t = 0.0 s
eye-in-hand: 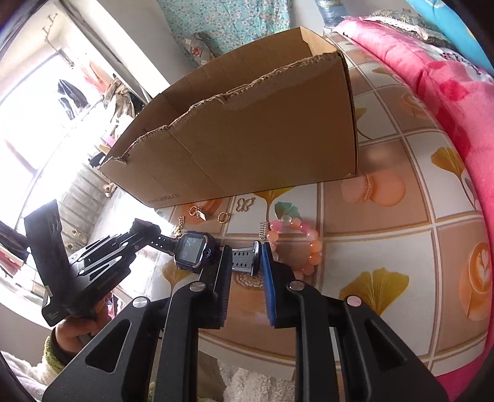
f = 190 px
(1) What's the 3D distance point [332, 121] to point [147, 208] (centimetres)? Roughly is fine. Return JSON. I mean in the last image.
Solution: {"value_cm": 31}
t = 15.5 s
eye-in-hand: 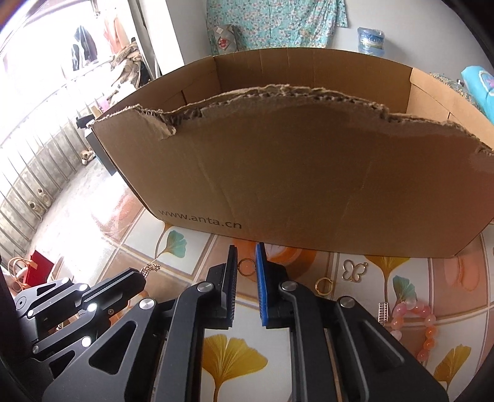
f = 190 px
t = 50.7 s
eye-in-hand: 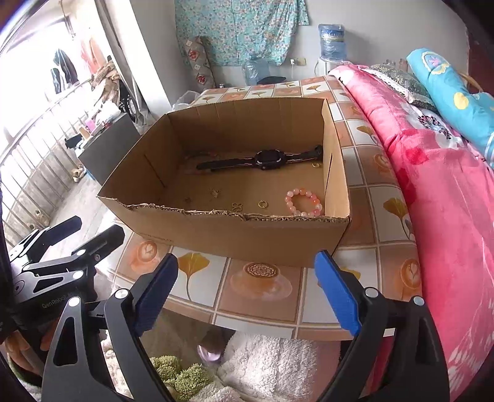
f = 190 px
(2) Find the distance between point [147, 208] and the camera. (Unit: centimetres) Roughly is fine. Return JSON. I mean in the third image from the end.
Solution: {"value_cm": 30}
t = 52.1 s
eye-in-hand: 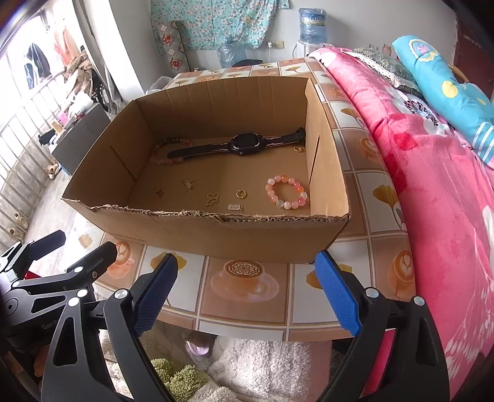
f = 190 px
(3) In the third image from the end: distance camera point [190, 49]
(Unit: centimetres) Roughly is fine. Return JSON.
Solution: {"value_cm": 121}
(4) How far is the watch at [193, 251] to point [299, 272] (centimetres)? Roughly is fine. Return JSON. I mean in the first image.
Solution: {"value_cm": 10}
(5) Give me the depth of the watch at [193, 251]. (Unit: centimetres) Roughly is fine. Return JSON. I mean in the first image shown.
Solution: {"value_cm": 18}
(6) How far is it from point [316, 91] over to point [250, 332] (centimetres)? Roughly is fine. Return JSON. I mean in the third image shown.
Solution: {"value_cm": 65}
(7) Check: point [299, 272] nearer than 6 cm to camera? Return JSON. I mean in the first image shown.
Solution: {"value": false}
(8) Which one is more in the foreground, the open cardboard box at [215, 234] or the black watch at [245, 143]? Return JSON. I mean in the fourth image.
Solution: {"value": "open cardboard box"}
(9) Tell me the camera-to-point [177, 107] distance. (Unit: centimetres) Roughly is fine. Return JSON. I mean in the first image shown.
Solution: {"value_cm": 35}
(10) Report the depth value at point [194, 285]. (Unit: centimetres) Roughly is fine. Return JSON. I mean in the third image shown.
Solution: {"value_cm": 23}
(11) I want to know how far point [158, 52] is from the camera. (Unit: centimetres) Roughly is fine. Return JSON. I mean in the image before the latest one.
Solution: {"value_cm": 122}
